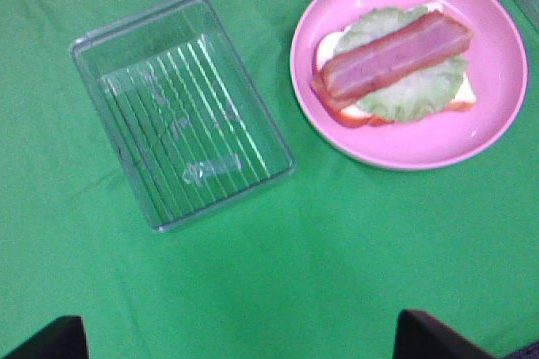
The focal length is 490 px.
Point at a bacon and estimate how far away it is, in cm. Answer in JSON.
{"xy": [362, 70], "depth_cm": 44.2}
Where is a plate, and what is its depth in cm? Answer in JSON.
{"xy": [439, 140], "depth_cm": 45.7}
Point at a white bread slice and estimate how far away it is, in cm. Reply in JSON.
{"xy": [353, 117], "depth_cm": 44.7}
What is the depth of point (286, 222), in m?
0.447
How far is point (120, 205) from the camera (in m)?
0.454
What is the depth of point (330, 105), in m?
0.448
